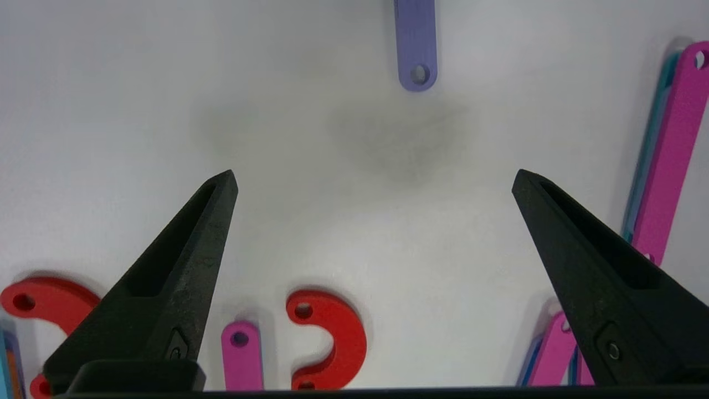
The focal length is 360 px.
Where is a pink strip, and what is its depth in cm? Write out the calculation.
Pixel: (240, 348)
Opposite edges: (222, 357), (260, 355)
Span in the image = √((260 − 222)² + (357 − 355)²) = 38 px
Physical span ≈ 2.0 cm
Depth = focal length × physical span ÷ span in the image = 360 × 2.0 ÷ 38 = 18.9 cm
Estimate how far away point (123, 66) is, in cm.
16.4
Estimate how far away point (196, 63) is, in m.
0.168
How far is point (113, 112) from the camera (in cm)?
16.8
